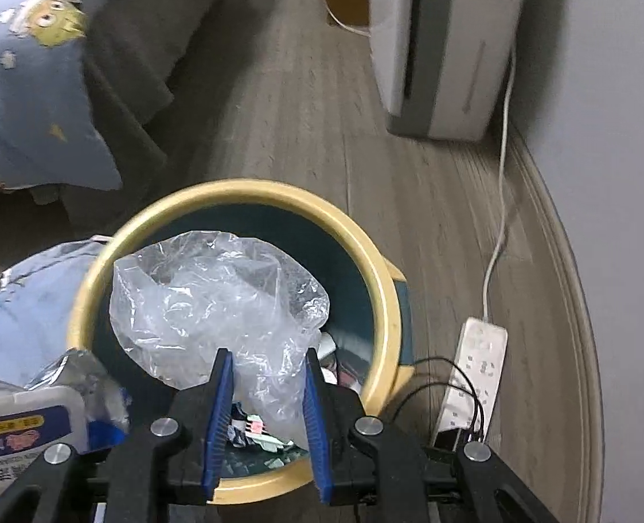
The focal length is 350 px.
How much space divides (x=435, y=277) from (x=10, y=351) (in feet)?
1.942

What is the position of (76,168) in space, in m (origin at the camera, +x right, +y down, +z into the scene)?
(-0.357, -0.144, 0.417)

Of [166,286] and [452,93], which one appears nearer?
[166,286]

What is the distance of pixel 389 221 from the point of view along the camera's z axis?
0.614m

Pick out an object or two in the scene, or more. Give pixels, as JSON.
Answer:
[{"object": "clear bag", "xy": [214, 303]}]

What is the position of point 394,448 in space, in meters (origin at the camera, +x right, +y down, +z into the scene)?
(0.018, 0.042, 0.071)

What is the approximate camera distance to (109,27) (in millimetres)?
438

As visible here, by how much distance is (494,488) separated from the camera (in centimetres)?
5.6

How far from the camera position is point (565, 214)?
510 millimetres

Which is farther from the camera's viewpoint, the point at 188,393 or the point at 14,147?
the point at 14,147

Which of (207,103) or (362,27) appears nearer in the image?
(207,103)

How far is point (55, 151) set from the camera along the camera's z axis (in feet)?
1.251

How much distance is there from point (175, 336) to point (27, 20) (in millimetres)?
491

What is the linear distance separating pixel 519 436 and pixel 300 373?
19.22 inches

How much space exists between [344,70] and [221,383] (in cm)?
97.9

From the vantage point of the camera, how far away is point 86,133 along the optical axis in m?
0.372

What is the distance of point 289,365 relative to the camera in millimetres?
114

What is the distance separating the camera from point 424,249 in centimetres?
58.6
